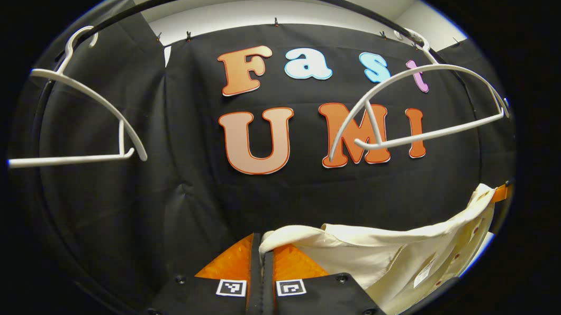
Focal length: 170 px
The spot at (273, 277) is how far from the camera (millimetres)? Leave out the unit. 73
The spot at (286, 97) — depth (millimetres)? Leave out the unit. 657
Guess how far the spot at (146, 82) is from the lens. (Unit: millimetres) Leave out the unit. 515
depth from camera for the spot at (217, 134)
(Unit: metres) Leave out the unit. 0.677
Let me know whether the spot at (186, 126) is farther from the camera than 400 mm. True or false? True
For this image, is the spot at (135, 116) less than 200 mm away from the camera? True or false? False
